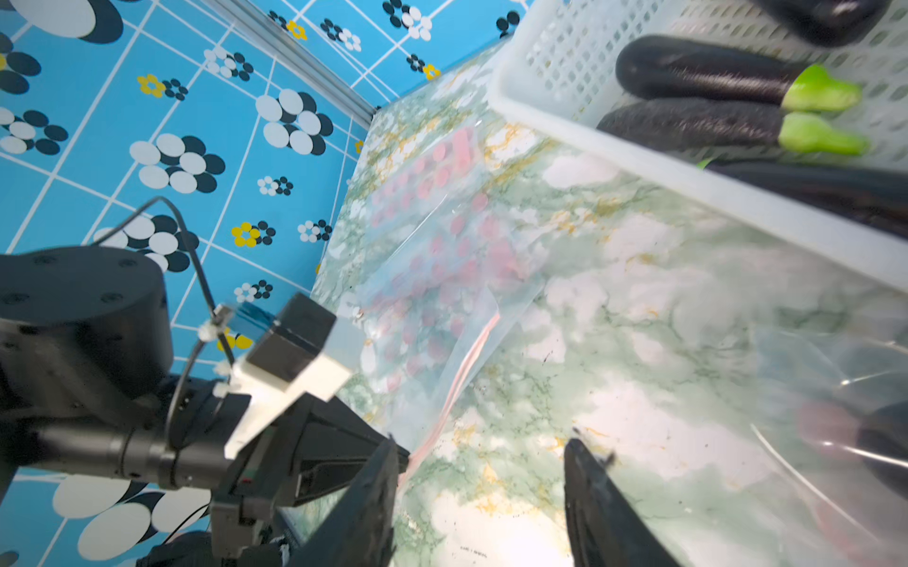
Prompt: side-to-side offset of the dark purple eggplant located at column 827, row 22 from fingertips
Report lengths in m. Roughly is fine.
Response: 0.22 m to the right

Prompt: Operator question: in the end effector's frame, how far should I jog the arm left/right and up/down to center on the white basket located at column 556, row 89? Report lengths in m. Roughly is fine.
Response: 0.08 m to the right, 0.10 m up

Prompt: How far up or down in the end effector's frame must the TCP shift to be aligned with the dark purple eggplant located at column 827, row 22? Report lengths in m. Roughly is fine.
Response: 0.13 m up

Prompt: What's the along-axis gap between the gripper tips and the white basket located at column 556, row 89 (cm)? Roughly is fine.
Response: around 28 cm

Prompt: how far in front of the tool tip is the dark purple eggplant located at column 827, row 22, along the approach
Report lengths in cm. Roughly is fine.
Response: around 18 cm

